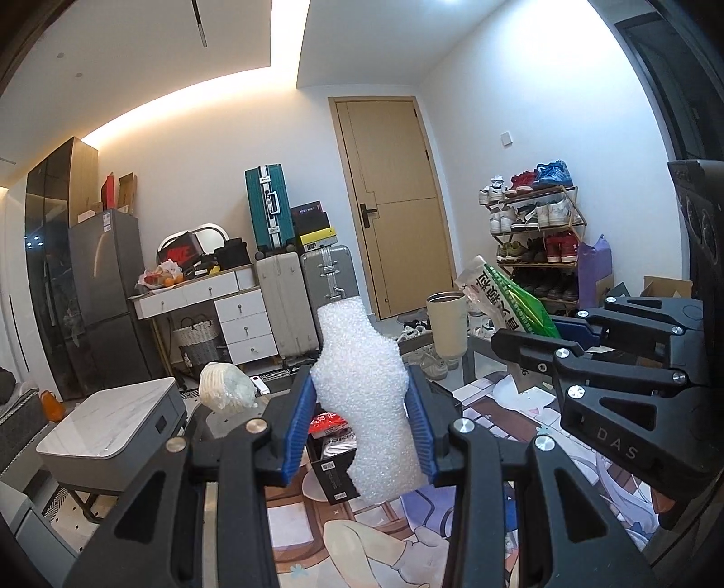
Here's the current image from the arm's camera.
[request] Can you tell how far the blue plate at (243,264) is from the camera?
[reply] not in view
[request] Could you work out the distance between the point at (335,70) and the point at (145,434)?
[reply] 2.79 metres
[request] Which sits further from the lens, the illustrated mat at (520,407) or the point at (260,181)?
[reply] the point at (260,181)
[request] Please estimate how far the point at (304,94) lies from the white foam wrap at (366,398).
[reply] 2.77 metres
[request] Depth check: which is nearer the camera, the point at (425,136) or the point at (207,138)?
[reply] the point at (207,138)
